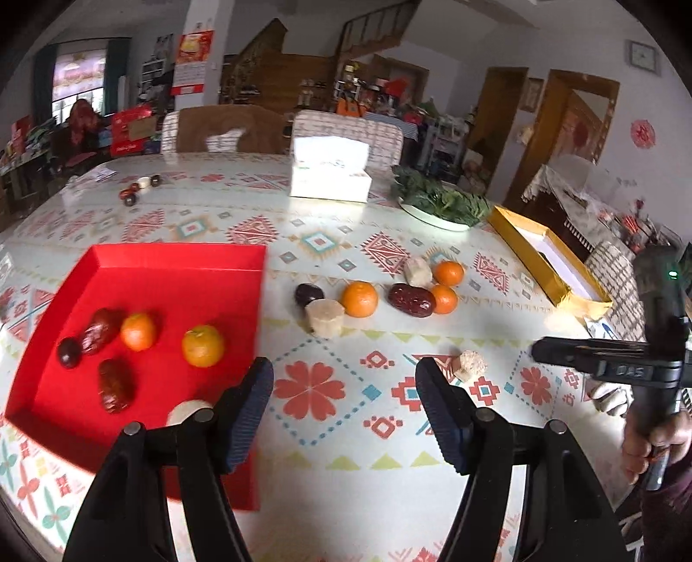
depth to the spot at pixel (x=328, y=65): 2862 millimetres
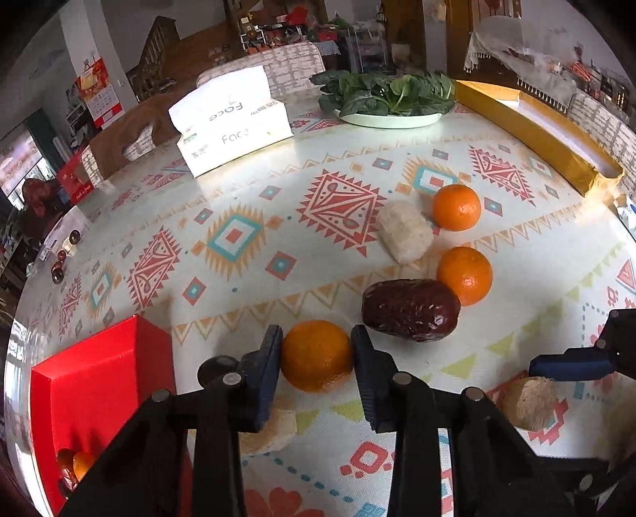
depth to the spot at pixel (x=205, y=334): 147 millimetres
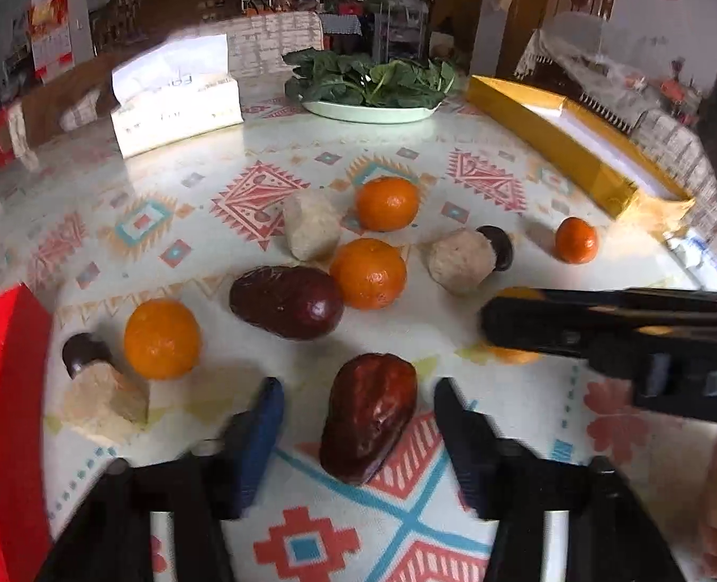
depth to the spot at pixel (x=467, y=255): 150 millimetres
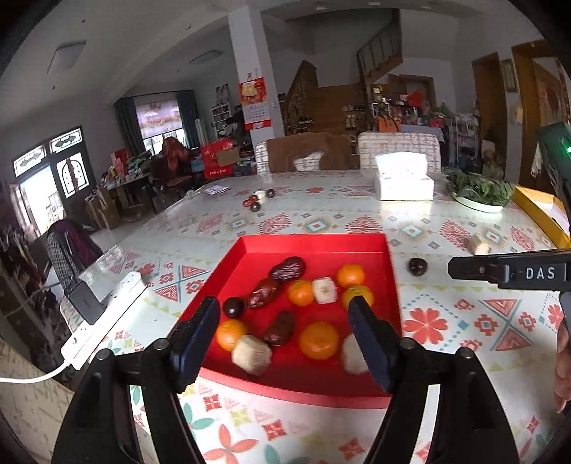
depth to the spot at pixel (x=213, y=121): 6010 millimetres
